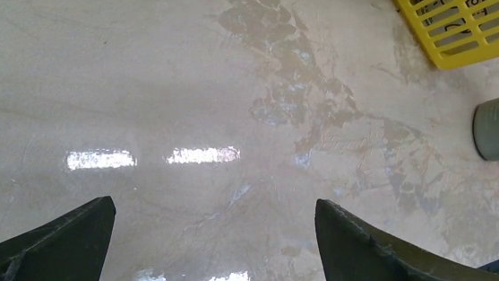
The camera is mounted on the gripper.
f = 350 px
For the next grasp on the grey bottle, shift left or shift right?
right

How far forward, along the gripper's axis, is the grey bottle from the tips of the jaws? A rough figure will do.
9 in

